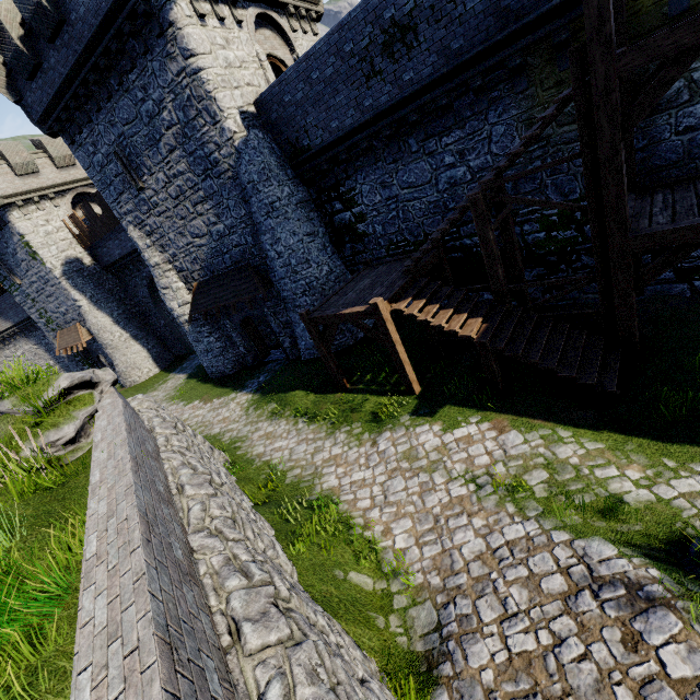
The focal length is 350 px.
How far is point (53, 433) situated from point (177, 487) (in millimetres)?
3245

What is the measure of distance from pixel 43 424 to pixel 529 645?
8846 mm

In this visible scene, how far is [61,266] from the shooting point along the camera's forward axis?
24.3 metres

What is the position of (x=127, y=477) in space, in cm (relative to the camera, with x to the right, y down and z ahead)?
(-258, 148, 406)

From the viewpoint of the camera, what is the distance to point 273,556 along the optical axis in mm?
5371

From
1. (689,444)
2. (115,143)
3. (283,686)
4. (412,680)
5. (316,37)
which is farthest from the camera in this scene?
(316,37)

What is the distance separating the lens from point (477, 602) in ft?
17.1

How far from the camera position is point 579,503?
5.72 meters

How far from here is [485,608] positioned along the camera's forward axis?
508 cm

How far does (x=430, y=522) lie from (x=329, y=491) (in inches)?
108

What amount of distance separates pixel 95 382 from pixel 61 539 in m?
5.22

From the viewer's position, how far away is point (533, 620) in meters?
4.63

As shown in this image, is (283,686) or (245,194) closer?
(283,686)

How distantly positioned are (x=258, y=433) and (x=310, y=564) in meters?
7.62

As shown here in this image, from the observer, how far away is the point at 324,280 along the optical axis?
14.6 metres

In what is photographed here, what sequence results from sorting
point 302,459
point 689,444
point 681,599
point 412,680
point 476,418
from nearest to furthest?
point 681,599 → point 412,680 → point 689,444 → point 476,418 → point 302,459

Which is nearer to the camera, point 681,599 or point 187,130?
point 681,599

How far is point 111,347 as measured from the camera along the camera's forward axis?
2636 centimetres

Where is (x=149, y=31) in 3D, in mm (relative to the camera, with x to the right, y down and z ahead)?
(-6836, -10860, 11922)

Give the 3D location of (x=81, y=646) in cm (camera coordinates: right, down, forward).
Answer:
(-177, 196, 231)

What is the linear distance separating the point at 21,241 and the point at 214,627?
1209 inches

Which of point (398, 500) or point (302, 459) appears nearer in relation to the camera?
point (398, 500)

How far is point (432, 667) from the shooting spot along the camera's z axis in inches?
191
